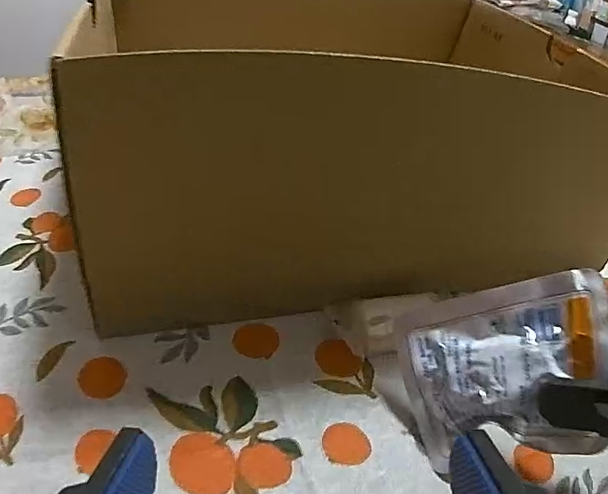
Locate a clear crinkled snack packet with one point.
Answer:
(506, 368)

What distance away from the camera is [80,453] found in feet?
0.518

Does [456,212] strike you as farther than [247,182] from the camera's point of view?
Yes

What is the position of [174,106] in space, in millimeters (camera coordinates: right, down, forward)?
(-39, -43, 147)

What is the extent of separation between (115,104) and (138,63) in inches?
0.57

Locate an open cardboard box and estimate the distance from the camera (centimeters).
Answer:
(351,188), 18.8 centimeters

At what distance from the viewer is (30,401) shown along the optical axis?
0.171 meters

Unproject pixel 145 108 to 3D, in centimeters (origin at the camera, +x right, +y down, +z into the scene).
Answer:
(-4.8, -4.3, 14.4)

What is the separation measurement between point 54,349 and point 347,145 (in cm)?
14.5

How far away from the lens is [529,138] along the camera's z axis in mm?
195

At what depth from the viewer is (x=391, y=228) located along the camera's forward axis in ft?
0.682

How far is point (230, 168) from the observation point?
0.549 feet

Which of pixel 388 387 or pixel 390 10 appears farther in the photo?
pixel 390 10

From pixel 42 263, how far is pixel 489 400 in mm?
218

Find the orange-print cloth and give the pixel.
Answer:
(228,384)

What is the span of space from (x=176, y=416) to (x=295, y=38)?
0.300 metres

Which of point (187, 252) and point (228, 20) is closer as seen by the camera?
point (187, 252)

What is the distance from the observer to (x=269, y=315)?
0.224 m

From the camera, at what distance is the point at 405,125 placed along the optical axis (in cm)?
17.5

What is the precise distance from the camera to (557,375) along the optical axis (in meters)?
0.156
